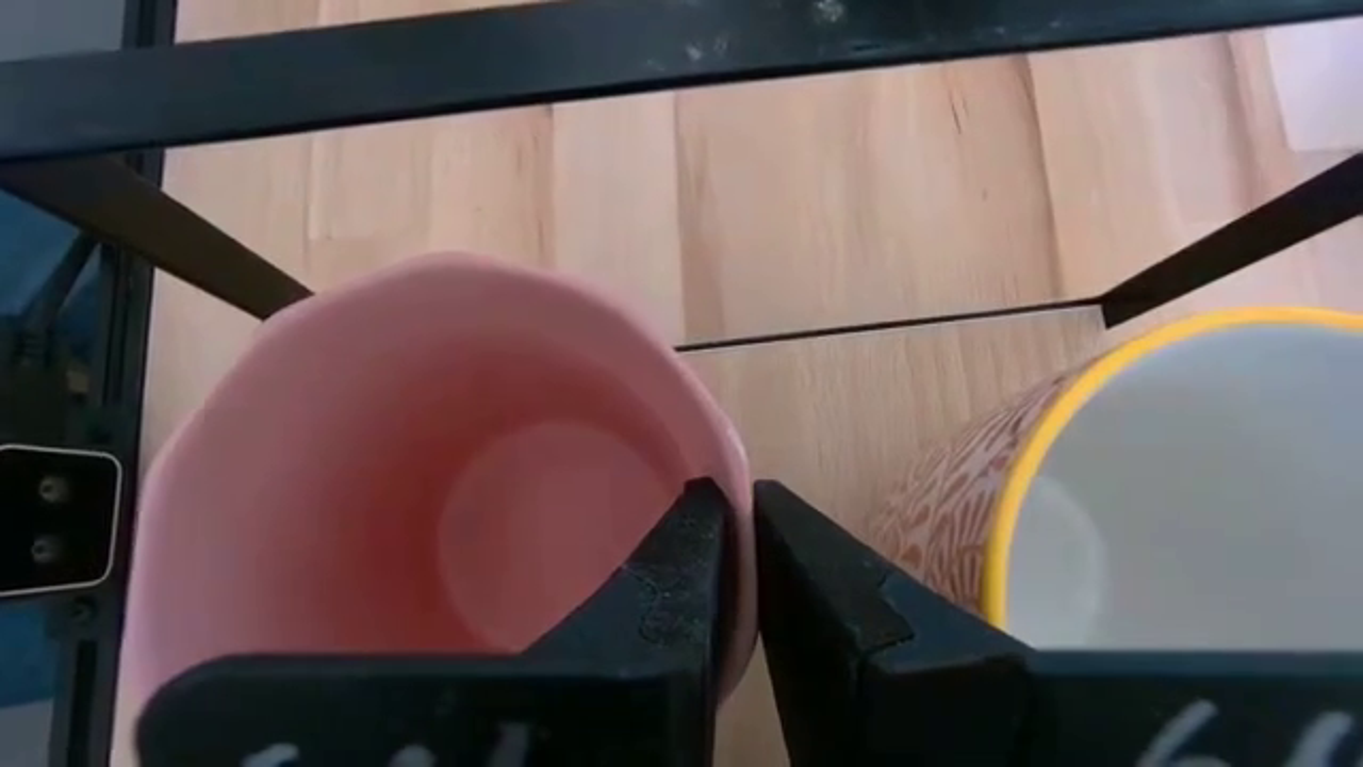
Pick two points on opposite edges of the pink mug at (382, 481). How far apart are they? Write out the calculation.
True span ≈ 8.3 cm
Edge pixels: (143, 490), (745, 468)
Span in pixels = sqrt((745 - 143)^2 + (490 - 468)^2) = 602 px
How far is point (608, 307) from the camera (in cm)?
10.2
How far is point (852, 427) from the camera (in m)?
0.20
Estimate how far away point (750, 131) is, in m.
0.26
